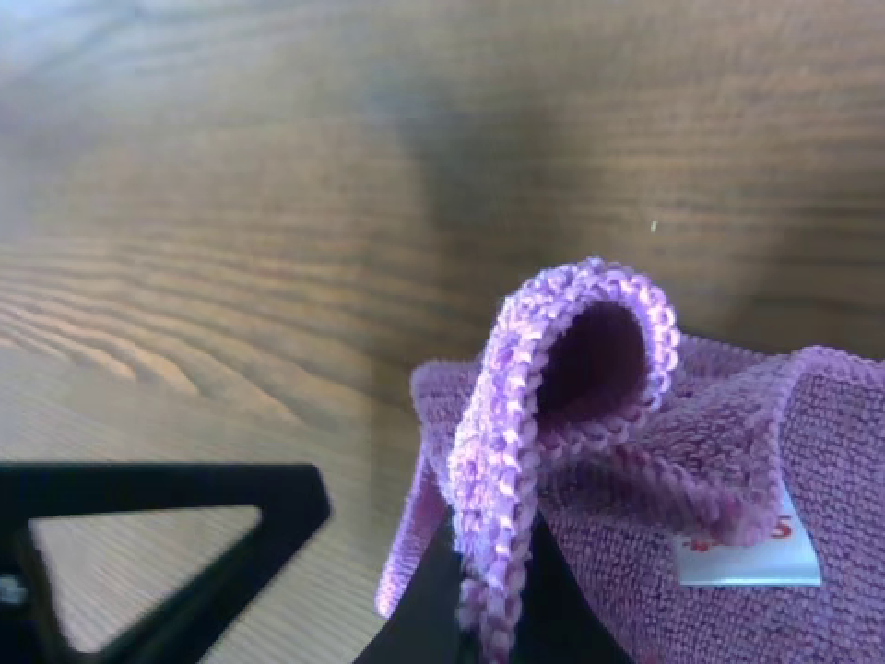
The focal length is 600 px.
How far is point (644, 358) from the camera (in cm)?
10.1
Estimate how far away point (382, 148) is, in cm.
25.4
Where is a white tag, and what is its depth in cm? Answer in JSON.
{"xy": [773, 563], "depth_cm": 14.0}
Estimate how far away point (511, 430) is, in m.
0.09
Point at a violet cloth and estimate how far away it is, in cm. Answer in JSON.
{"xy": [576, 404], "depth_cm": 10.5}
